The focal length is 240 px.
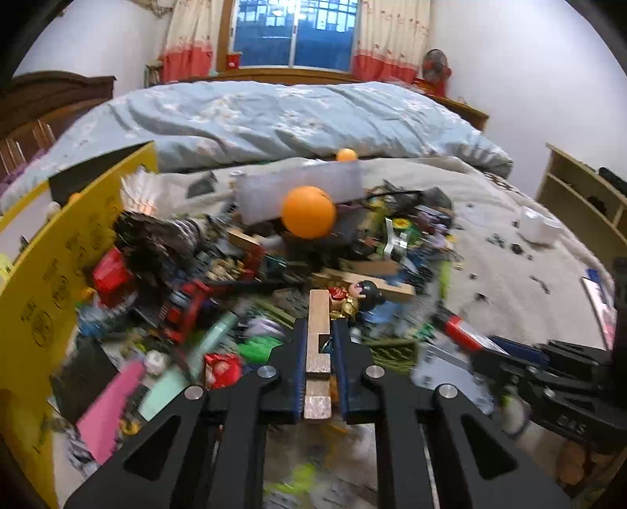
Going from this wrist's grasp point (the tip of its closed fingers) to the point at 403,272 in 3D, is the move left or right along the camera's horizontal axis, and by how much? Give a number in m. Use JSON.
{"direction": "right", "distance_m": 0.071}

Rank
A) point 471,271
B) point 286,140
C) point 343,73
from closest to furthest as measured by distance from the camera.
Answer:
point 471,271 → point 286,140 → point 343,73

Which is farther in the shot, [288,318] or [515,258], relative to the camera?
[515,258]

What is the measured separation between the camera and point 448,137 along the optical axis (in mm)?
581

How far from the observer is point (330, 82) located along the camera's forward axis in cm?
177.8

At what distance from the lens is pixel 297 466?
9.2 centimetres

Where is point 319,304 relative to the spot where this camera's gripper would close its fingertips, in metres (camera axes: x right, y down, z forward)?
(0.001, -0.013, -0.003)

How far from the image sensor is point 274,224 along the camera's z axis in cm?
19.4

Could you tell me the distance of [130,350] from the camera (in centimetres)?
11.9

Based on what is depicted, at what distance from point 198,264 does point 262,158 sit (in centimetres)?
34.6

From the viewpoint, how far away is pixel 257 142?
43.5cm

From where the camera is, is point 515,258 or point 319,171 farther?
point 515,258

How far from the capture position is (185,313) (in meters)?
0.111

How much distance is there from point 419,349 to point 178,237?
0.586ft

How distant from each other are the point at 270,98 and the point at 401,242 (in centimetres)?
53.9

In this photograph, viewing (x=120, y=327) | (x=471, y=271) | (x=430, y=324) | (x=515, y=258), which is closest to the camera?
(x=120, y=327)

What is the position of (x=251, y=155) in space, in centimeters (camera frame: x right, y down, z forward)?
(-13.4, -21.7, 43.6)

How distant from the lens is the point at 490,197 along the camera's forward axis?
0.420m

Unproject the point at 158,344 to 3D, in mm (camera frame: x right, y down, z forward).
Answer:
(-107, 55, 129)

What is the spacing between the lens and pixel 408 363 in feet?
0.451

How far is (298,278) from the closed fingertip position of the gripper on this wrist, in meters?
0.046

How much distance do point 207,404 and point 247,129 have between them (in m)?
0.506

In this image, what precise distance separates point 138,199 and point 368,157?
0.496m

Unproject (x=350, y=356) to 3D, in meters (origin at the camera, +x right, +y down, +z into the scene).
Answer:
(0.012, 0.036, 0.087)

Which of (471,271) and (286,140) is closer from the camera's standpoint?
(471,271)

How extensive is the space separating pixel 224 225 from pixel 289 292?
96mm

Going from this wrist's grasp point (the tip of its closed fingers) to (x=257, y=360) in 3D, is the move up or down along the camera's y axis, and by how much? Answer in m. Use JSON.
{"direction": "down", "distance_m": 0.020}
